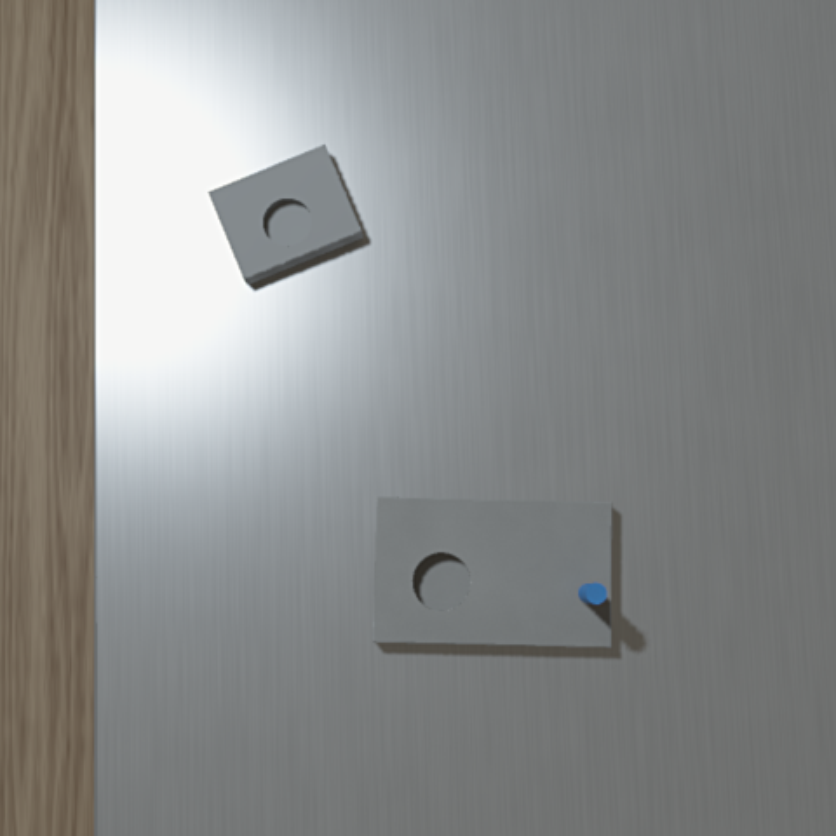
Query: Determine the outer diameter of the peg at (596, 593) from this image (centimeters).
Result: 0.9cm.
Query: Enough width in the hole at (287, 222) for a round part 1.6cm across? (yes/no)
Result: Yes.
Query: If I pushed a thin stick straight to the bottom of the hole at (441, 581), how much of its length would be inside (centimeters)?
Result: 0.9cm.
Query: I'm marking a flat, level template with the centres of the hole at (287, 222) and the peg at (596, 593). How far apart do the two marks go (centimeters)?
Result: 22.5cm.
